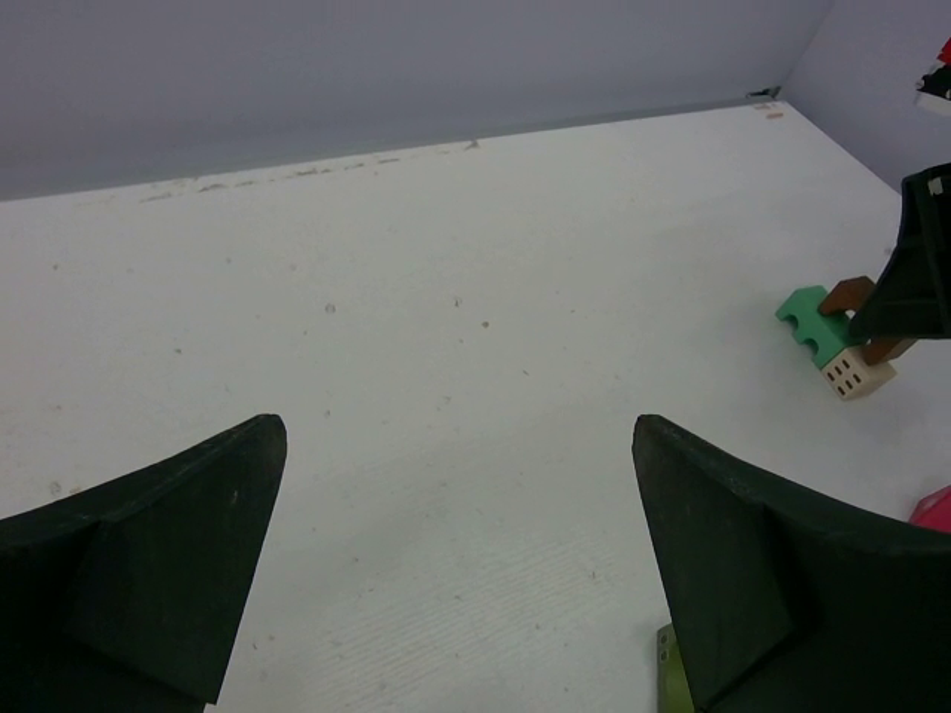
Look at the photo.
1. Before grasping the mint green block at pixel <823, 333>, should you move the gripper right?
Yes.
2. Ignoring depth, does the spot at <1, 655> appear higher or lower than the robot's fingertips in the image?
Lower.
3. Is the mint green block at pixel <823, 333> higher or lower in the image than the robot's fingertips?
Higher.
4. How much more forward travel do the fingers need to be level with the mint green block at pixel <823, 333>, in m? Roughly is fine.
Roughly 0.23 m.
